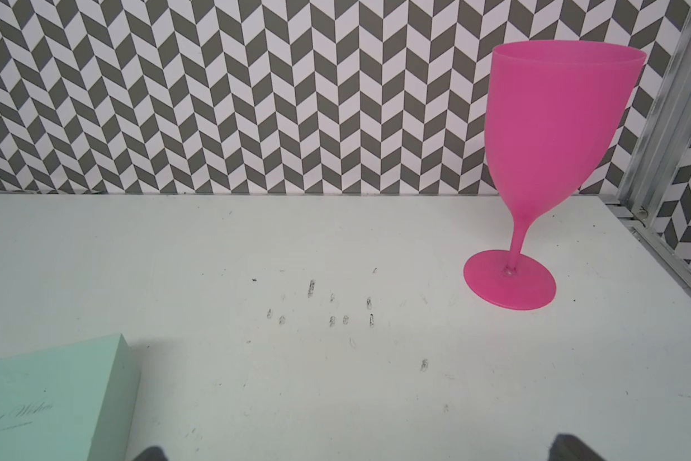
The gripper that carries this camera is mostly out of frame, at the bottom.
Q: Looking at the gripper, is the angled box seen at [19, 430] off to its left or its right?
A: left
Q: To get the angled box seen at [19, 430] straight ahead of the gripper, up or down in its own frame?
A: down
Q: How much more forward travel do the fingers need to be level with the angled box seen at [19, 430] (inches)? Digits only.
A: 3.3
